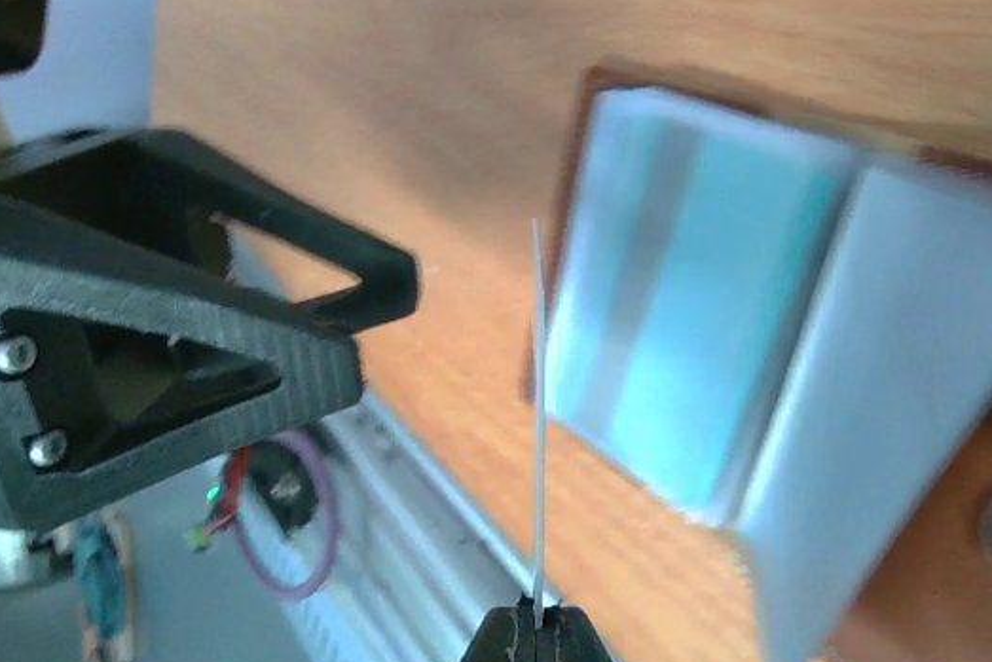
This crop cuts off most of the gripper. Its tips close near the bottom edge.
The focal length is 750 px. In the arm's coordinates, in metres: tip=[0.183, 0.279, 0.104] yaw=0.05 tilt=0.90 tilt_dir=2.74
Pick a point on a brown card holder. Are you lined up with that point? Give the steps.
Brown card holder: pixel (939, 645)
Where the gripper would land, going straight down: (803, 537)
Error right in the picture ≈ 0.020 m
Error up in the picture ≈ -0.018 m
Picture right, in the arm's axes = (cos(yaw), sin(yaw)) = (cos(0.05), sin(0.05)) = (0.999, 0.050)
Picture up, in the arm's axes = (-sin(yaw), cos(yaw)) = (-0.050, 0.999)
Move = error right · picture right + error up · picture up = 0.020 · (0.999, 0.050) + (-0.018) · (-0.050, 0.999) = (0.021, -0.017) m
Target = tip + move = (0.183, 0.279) + (0.021, -0.017) = (0.204, 0.262) m
Distance to move = √(0.021² + (-0.017)²) = 0.027 m
Lined up (within 0.02 m)? 0.027 ≥ 0.02, so no
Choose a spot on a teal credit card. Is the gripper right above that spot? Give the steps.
Teal credit card: pixel (702, 209)
Where the gripper would land, going straight down: (803, 537)
Error right in the picture ≈ -0.039 m
Error up in the picture ≈ 0.064 m
Picture right, in the arm's axes = (cos(yaw), sin(yaw)) = (cos(0.05), sin(0.05)) = (0.999, 0.050)
Picture up, in the arm's axes = (-sin(yaw), cos(yaw)) = (-0.050, 0.999)
Move = error right · picture right + error up · picture up = -0.039 · (0.999, 0.050) + 0.064 · (-0.050, 0.999) = (-0.042, 0.062) m
Target = tip + move = (0.183, 0.279) + (-0.042, 0.062) = (0.141, 0.341) m
Distance to move = √((-0.042)² + 0.062²) = 0.075 m
Lined up (within 0.02 m)? 0.075 ≥ 0.02, so no
